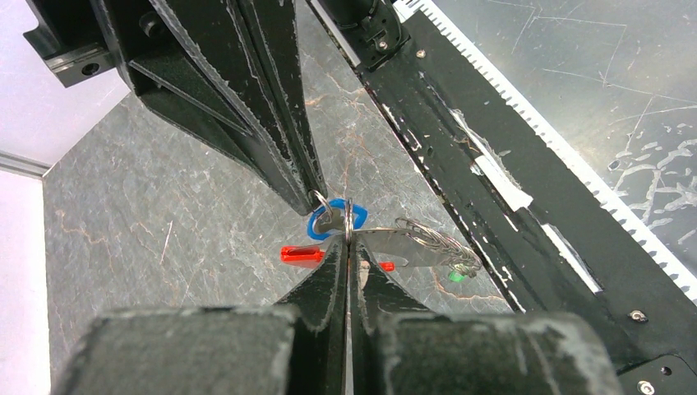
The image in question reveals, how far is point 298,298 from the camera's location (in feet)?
0.277

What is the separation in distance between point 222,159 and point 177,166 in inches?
4.01

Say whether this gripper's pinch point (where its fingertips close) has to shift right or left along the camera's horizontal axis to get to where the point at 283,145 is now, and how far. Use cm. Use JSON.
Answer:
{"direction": "left", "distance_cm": 2.2}

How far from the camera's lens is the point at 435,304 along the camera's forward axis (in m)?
0.363

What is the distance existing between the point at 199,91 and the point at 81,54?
46 mm

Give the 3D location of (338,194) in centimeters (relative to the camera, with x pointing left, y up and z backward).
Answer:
(2.0, 0.5, -44.6)

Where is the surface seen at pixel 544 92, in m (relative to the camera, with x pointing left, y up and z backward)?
(-0.199, 0.111, -0.368)

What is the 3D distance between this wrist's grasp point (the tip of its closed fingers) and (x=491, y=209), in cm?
25.6

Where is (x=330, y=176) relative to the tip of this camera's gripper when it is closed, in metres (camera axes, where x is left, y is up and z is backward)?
(0.028, 0.047, -0.308)

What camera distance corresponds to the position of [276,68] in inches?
4.27

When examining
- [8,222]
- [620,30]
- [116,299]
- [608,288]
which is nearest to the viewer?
[608,288]

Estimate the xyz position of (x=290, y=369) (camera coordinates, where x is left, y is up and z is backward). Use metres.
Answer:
(0.006, -0.016, -0.033)

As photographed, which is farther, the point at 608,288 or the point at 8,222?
the point at 8,222

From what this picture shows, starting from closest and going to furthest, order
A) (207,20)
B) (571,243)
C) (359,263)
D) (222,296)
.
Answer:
(207,20) → (359,263) → (571,243) → (222,296)

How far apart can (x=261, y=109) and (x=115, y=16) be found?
4.9 centimetres

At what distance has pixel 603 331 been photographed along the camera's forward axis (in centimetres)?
29.7

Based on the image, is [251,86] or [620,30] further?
[620,30]

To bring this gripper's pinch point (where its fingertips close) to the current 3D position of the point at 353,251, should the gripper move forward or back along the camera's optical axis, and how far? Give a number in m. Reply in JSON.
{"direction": "back", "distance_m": 0.023}

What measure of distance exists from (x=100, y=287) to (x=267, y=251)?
1.154 feet

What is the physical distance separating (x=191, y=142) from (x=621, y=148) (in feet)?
1.924

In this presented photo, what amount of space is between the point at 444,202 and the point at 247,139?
293mm

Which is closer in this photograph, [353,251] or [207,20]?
[207,20]

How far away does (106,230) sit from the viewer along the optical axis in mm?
634

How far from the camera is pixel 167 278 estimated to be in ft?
1.757

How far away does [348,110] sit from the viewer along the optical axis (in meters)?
0.473

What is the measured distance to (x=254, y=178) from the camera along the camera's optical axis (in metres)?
0.513

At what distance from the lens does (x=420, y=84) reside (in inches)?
17.08
